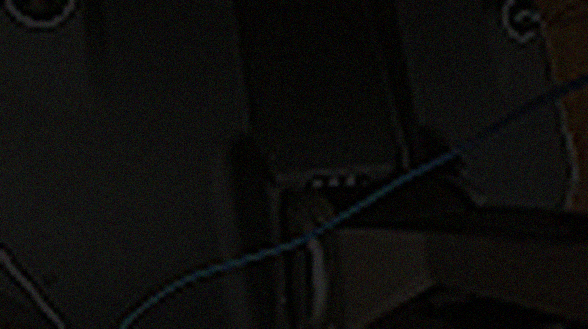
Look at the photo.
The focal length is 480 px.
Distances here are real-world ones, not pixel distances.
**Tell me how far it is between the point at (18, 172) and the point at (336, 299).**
roughly 26.7 cm

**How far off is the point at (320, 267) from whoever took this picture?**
roughly 37.6 cm

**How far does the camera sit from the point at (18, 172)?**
roughly 36.9 cm

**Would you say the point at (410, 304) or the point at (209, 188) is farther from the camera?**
the point at (209, 188)

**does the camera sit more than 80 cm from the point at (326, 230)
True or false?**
false

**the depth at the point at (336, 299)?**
roughly 37.0 cm

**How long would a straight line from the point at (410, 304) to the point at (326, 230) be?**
roughly 8.8 cm

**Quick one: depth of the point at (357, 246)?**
roughly 34.6 cm

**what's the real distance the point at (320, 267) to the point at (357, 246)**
roughly 4.5 cm

